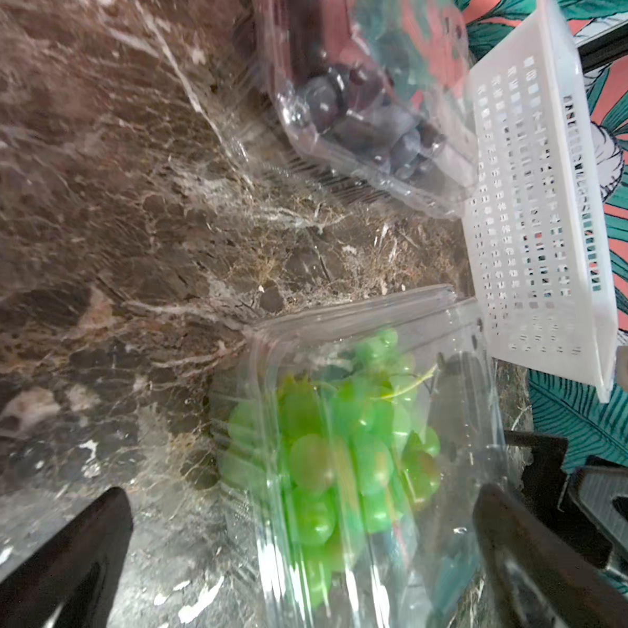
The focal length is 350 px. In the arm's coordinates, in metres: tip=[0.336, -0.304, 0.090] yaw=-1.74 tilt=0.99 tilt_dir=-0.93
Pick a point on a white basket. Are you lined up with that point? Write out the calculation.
White basket: pixel (535, 232)
Going straight down, the gripper lands at: (172, 460)
Offset right in the picture ≈ 0.298 m
Offset up in the picture ≈ 0.149 m
Picture right, in the arm's axes = (cos(yaw), sin(yaw)) = (cos(-1.74), sin(-1.74)) = (-0.168, -0.986)
Picture up, in the arm's axes = (-sin(yaw), cos(yaw)) = (0.986, -0.168)
Move = offset right × picture right + offset up × picture up = 0.298 × (-0.168, -0.986) + 0.149 × (0.986, -0.168) = (0.097, -0.319) m
Goal = tip + move = (0.336, -0.304) + (0.097, -0.319) = (0.433, -0.623) m
Length of the move = √(0.097² + (-0.319)²) = 0.333 m
Lined up (within 0.02 m)? 0.333 ≥ 0.02, so no
